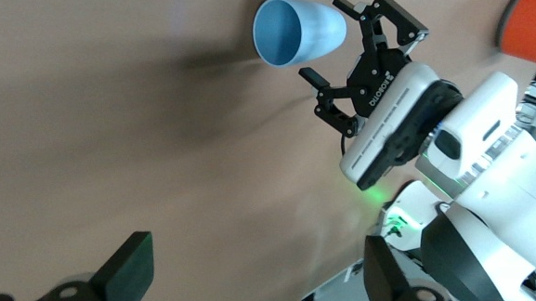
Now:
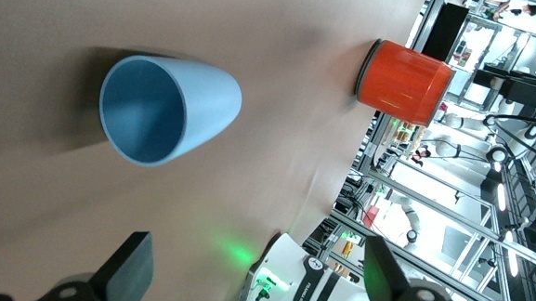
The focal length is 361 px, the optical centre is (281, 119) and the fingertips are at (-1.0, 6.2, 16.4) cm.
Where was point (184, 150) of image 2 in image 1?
[302, 58]
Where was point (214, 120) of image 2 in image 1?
[323, 42]
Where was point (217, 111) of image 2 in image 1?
[326, 36]
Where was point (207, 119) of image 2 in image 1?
[318, 40]
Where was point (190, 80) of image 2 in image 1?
[307, 12]
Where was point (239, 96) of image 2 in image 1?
[344, 28]
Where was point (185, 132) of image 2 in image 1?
[301, 44]
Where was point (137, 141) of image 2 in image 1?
[275, 56]
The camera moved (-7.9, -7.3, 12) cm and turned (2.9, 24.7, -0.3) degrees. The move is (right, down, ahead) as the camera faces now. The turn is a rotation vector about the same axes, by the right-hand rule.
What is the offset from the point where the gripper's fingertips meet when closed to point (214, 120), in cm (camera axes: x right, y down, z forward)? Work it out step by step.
Same point in image 1: (323, 42)
Lens distortion: small
Corrected for the turn = (323, 42) rotated by (-2.9, -24.7, 0.3) degrees = (164, 58)
Parallax in y = 58 - 120 = -62 px
Pixels from centre = 58 - 119 = -61 px
Depth = (focal length * move down - pixels from centre * move ahead) / parallax = (361 * (-7.3) - (-61) * 12) / (-62) = (-2635.3 - (-732)) / (-62) = -1903.3 / (-62) = 30.7 cm
Right of the camera = (x - centre x) * depth / focal length = (214 - 281) * 30.7 / 361 = -5.7 cm
Down from the camera = (y - centre y) * depth / focal length = (120 - 119) * 30.7 / 361 = 0.1 cm
From the fingertips = (right, down, depth) - fingertips = (-5.7, 0.1, 30.7) - (-1.0, 6.2, 16.4) = (-4.7, -6.1, 14.3) cm
If I closed now, would that point be between the fingertips? no
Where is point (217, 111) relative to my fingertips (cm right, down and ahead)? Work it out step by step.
Same point in image 1: (326, 36)
Lens distortion: small
Corrected for the turn = (326, 36) rotated by (-2.9, -24.7, 0.3) degrees = (167, 52)
Parallax in y = 52 - 111 = -59 px
Pixels from centre = 52 - 119 = -67 px
Depth = (focal length * move down - pixels from centre * move ahead) / parallax = (361 * (-7.3) - (-67) * 12) / (-59) = (-2635.3 - (-804)) / (-59) = -1831.3 / (-59) = 31.0 cm
Right of the camera = (x - centre x) * depth / focal length = (217 - 281) * 31.0 / 361 = -5.5 cm
Down from the camera = (y - centre y) * depth / focal length = (111 - 119) * 31.0 / 361 = -0.7 cm
From the fingertips = (right, down, depth) - fingertips = (-5.5, -0.7, 31.0) - (-1.0, 6.2, 16.4) = (-4.5, -6.9, 14.6) cm
If I closed now, would that point be between the fingertips? no
